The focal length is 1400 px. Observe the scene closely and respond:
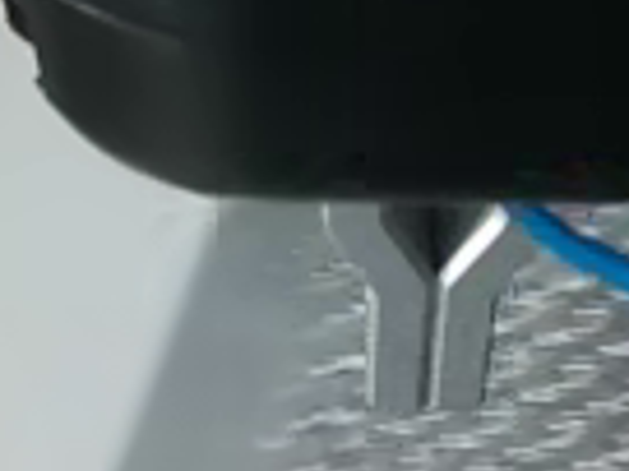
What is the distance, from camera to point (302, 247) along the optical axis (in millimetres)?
468

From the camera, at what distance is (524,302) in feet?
1.431

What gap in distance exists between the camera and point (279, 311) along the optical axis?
17.88 inches

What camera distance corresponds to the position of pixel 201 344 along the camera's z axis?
1.489 feet

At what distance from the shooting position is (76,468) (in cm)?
43.9

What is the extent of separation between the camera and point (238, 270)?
468 mm

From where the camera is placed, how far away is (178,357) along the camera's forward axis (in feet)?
1.484

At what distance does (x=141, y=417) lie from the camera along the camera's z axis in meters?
0.443

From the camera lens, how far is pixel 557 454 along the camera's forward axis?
403 millimetres
